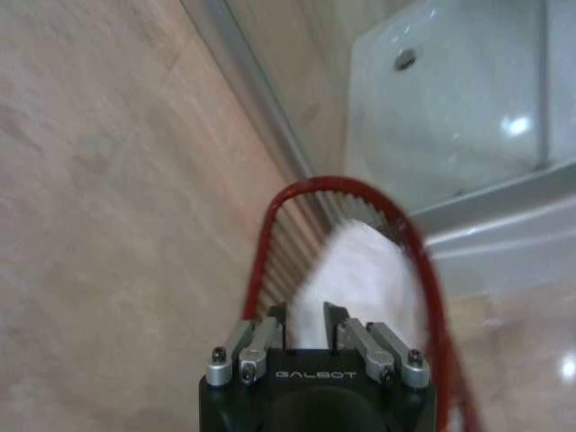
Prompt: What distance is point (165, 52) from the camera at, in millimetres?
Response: 336

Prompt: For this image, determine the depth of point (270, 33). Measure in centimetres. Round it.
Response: 42

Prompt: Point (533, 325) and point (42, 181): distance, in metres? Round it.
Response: 0.75

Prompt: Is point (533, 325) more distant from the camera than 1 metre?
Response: no

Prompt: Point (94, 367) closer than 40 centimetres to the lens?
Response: yes

